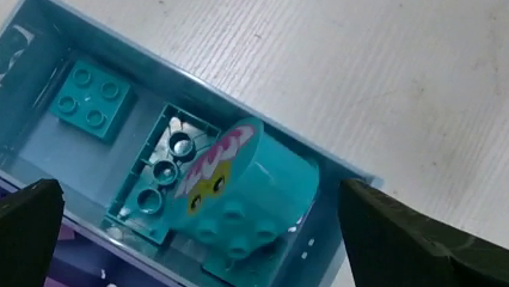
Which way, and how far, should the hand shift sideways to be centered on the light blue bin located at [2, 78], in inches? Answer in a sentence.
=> Relative to the jaws, the side-to-side position of the light blue bin located at [2, 78] is 3.4in left.
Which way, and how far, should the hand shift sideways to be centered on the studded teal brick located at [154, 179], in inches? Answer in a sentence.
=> Relative to the jaws, the side-to-side position of the studded teal brick located at [154, 179] is 0.9in left.
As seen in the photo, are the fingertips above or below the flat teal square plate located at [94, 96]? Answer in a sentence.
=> In the photo, the fingertips are below the flat teal square plate located at [94, 96].
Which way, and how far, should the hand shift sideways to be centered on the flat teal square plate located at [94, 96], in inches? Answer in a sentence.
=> Relative to the jaws, the side-to-side position of the flat teal square plate located at [94, 96] is 2.2in left.
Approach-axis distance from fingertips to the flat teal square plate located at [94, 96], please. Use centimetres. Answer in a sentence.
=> Measured along the approach axis, the fingertips are short of the flat teal square plate located at [94, 96] by 8.5cm.
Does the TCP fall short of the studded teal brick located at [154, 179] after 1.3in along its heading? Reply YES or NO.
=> YES
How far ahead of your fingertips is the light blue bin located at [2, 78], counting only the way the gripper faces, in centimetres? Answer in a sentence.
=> The fingertips would draw level with the light blue bin located at [2, 78] after a forward move of 6.9cm.
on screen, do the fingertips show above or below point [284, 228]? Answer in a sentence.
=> In the image, the fingertips are above point [284, 228].
